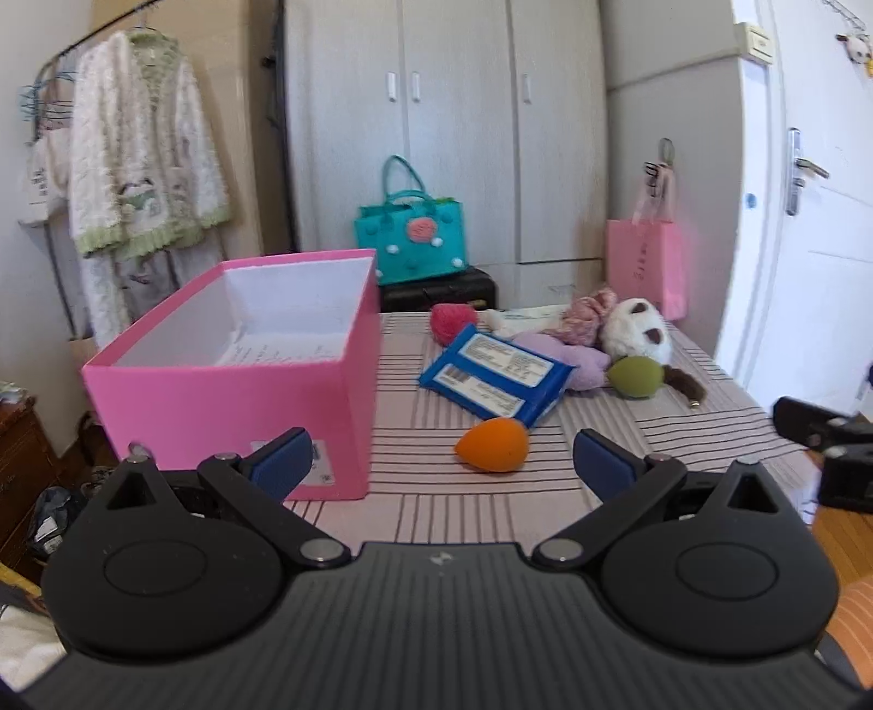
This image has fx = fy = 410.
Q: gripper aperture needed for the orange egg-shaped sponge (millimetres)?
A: I'd estimate 52 mm.
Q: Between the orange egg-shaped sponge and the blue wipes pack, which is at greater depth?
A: That would be the blue wipes pack.
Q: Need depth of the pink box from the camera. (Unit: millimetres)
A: It's about 472 mm away.
